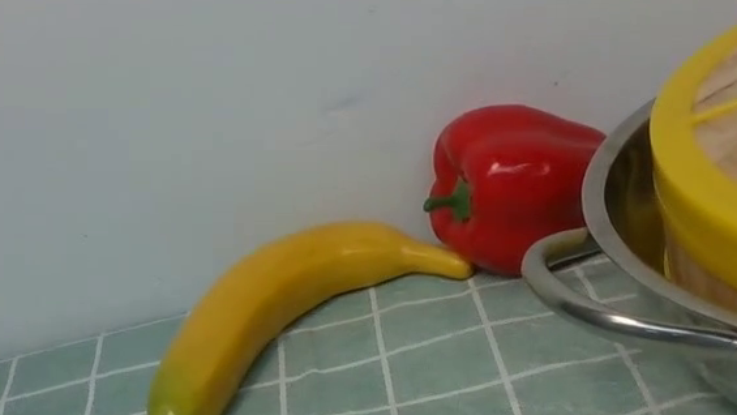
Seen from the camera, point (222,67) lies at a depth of 0.56 m.
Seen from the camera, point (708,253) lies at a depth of 0.40 m.
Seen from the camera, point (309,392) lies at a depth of 0.51 m.
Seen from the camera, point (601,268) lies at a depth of 0.46 m.
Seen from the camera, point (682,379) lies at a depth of 0.46 m.
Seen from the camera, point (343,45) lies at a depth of 0.57 m.
